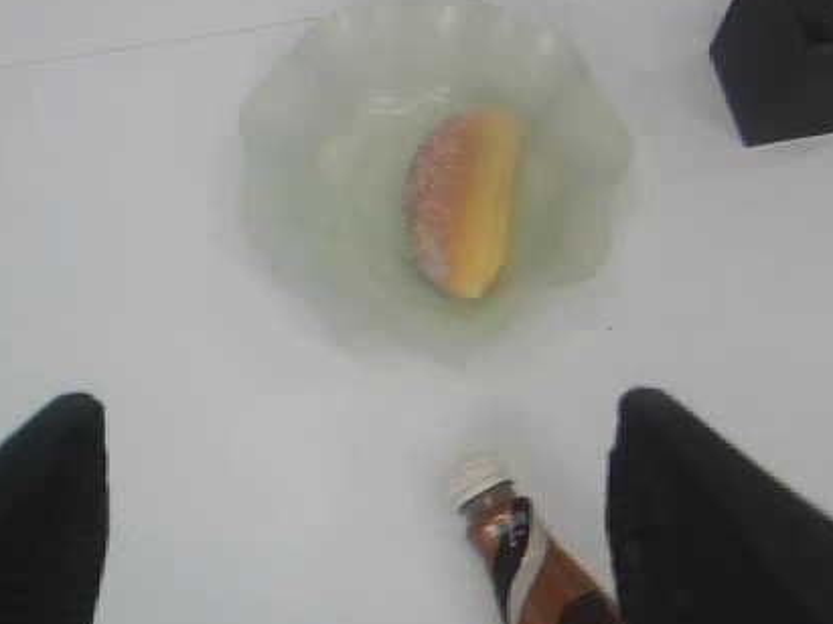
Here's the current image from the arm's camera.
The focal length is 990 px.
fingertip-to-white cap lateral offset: right by 6.5 cm
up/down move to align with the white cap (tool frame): down by 23.2 cm
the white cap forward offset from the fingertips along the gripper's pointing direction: 31.3 cm
